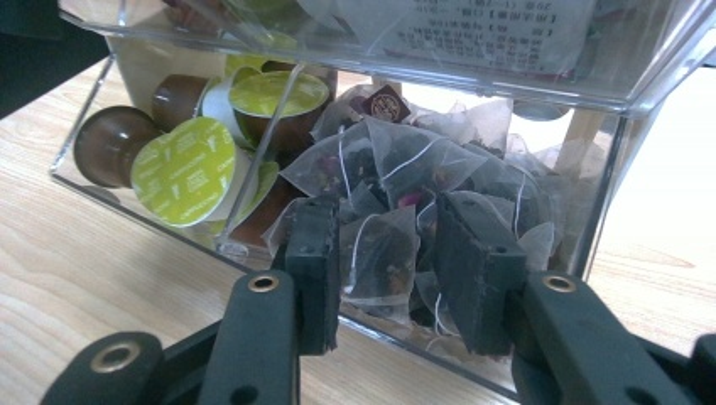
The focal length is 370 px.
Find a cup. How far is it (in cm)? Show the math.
Location: (115, 132)
Edge pixels: (91, 182), (132, 108)
Apparent span = √((132 - 91)² + (182 - 108)²) = 85 px
True span ≈ 5.0 cm
Depth = focal length × true span / apparent span = 370 × 5.0 / 85 = 21.8 cm
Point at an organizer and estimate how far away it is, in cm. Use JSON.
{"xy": [580, 66], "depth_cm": 9.5}
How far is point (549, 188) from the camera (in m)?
0.157
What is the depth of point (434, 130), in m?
0.180
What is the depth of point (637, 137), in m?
0.106
